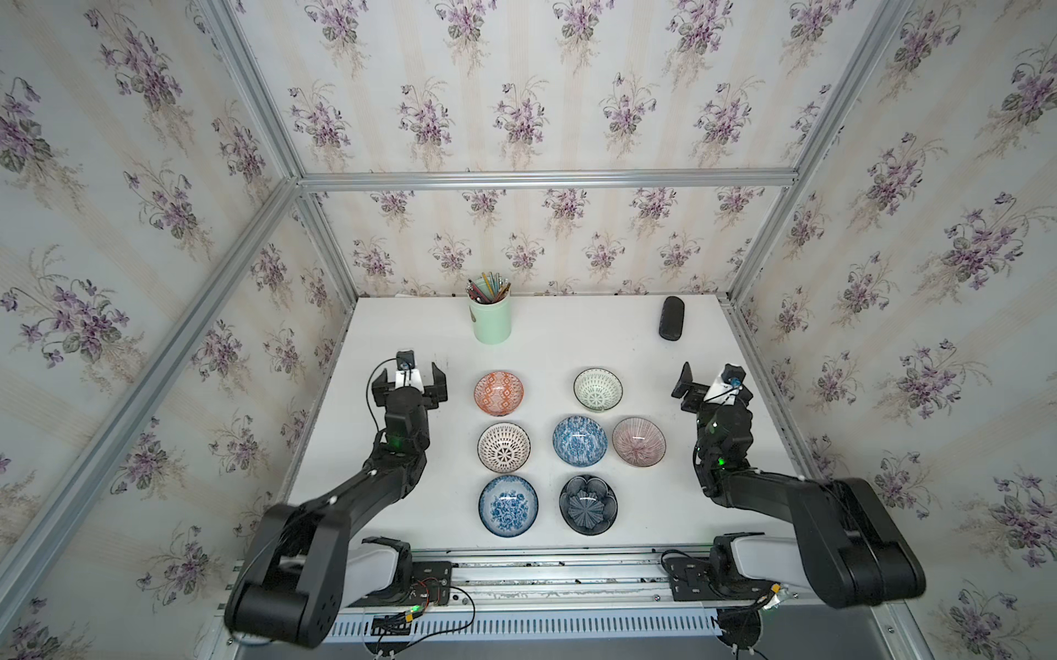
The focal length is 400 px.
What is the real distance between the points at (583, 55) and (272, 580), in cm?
97.8
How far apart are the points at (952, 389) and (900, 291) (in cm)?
19.4
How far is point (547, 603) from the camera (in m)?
0.739
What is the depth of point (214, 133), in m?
0.741
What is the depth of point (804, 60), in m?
0.803
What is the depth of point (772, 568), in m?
0.561
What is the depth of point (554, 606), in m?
0.732
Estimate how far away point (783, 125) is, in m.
0.902
